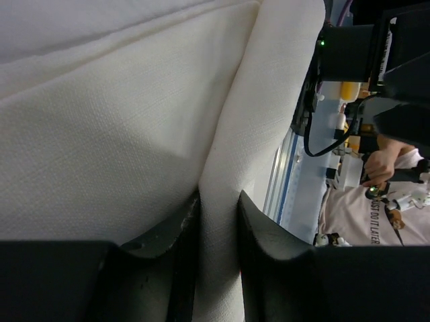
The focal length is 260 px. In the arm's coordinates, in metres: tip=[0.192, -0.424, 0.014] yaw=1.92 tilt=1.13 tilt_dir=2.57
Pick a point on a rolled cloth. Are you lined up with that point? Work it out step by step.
Rolled cloth: pixel (218, 168)
Spot straight below the gripper: (209, 193)
Offset right in the picture ≈ -0.010 m, after correcting for the viewing angle (in raw pixels, the point is right of the landing spot)
Offset up in the picture ≈ 0.021 m
Picture right, in the arm's axes = (cos(yaw), sin(yaw)) = (cos(1.92), sin(1.92)) = (-0.342, 0.940)
Picture up, in the arm's axes = (-sin(yaw), cos(yaw)) = (-0.940, -0.342)
Move = offset right × picture right + offset up × picture up = -0.010 × (-0.342, 0.940) + 0.021 × (-0.940, -0.342) = (-0.016, -0.017) m
New position = tip + move = (0.192, -0.424) + (-0.016, -0.017) = (0.176, -0.441) m
Distance to move = √((-0.016)² + (-0.017)²) = 0.023 m
Lined up (within 0.02 m)? 0.023 ≥ 0.02, so no
